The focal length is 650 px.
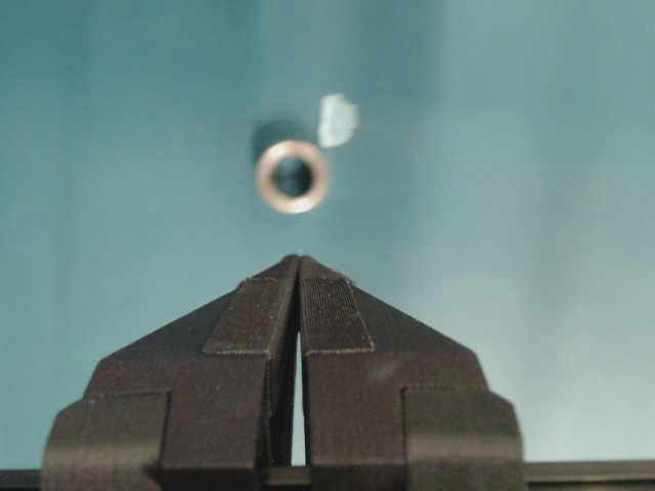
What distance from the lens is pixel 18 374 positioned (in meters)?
0.235

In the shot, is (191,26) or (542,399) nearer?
(191,26)

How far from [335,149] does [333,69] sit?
2.7 cm

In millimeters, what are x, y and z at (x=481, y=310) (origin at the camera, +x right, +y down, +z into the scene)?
(60, 25, 237)

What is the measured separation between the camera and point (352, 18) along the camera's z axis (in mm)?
213

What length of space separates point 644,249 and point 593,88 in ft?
0.202

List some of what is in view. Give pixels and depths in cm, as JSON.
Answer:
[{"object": "washer", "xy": [294, 177], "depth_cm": 22.5}, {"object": "pale scrap", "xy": [337, 120], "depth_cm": 21.9}]

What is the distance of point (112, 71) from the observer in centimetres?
21.3

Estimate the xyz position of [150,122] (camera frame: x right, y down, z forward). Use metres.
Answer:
(-0.055, -0.040, 0.217)

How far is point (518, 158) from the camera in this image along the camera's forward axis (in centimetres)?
22.5

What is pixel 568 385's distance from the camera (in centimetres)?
24.5

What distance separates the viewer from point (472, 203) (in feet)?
0.749

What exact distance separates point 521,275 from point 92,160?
155 mm

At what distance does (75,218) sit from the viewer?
22.4cm

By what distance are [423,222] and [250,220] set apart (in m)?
0.061

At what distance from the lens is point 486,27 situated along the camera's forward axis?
21.6cm
